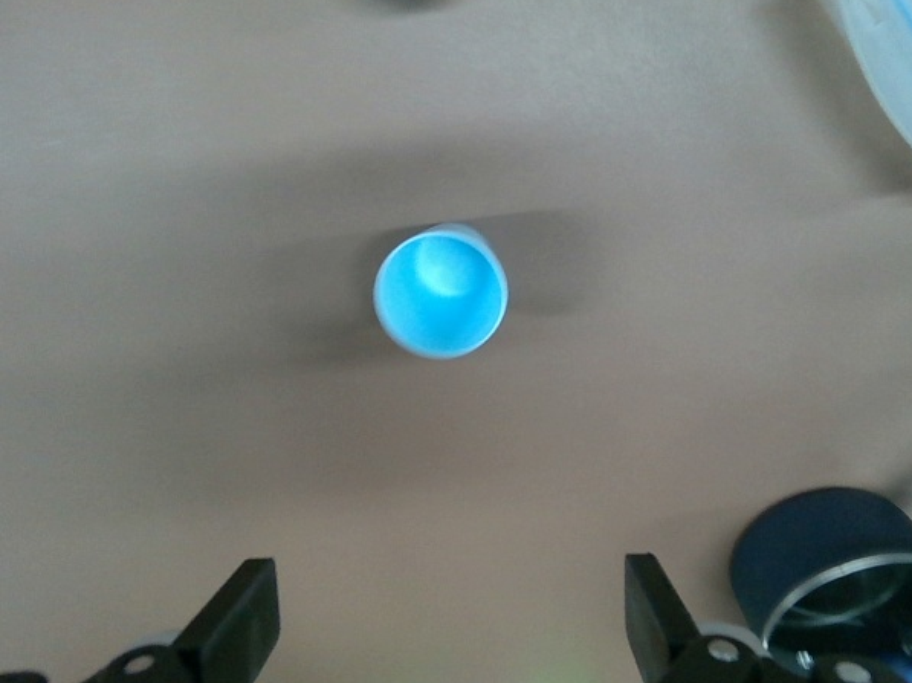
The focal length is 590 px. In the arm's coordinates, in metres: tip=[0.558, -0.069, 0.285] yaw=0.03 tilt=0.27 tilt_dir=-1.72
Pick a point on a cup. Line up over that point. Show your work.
Cup: at (439, 288)
Going straight down, the gripper lands at: (490, 298)
Error right in the picture ≈ -0.038 m
Error up in the picture ≈ -0.005 m
Picture right, in the arm's axes = (cos(yaw), sin(yaw)) = (cos(0.03), sin(0.03)) = (1.000, 0.030)
Picture up, in the arm's axes = (-sin(yaw), cos(yaw)) = (-0.030, 1.000)
Move = error right × picture right + error up × picture up = -0.038 × (1.000, 0.030) + (-0.005) × (-0.030, 1.000) = (-0.038, -0.006) m
New position = tip + move = (0.558, -0.069) + (-0.038, -0.006) = (0.520, -0.075) m
Distance to move = √((-0.038)² + (-0.006)²) = 0.038 m
Already lined up (within 0.02 m)? 0.038 ≥ 0.02, so no
